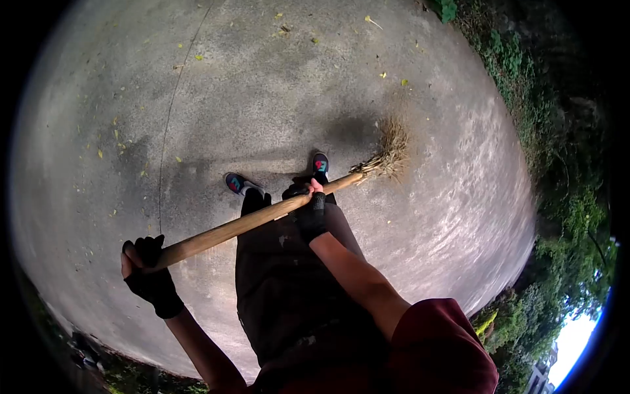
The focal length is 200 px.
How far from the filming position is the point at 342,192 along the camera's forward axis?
4.324 feet

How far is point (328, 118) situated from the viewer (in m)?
1.102

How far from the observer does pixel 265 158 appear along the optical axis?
1080 mm

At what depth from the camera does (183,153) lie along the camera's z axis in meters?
0.925

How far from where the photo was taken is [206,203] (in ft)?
3.505

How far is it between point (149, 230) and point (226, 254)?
0.572 meters

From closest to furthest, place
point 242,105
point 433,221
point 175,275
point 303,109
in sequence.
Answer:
point 242,105 → point 303,109 → point 175,275 → point 433,221

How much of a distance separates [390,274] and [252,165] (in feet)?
5.374

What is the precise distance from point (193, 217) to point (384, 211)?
134.2 centimetres

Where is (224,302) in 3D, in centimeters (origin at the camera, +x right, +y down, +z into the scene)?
(-75.3, 88.9, 135.8)

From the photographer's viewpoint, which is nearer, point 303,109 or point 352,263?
point 352,263

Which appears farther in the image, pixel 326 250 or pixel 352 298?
pixel 326 250

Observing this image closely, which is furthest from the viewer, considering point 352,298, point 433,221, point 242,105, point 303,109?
point 433,221

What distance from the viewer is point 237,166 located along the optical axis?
1.049 meters

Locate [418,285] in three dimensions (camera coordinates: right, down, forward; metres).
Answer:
(1.297, 1.170, 2.138)

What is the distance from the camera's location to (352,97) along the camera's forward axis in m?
1.088

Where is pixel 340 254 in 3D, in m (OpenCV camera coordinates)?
(0.052, 0.129, 0.418)

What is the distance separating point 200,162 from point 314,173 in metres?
0.653

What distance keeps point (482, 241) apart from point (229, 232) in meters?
3.758

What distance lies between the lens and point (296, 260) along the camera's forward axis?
47.6cm

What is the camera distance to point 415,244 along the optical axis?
1.785 meters

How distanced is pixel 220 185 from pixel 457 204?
221.1 centimetres

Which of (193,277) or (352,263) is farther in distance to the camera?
(193,277)
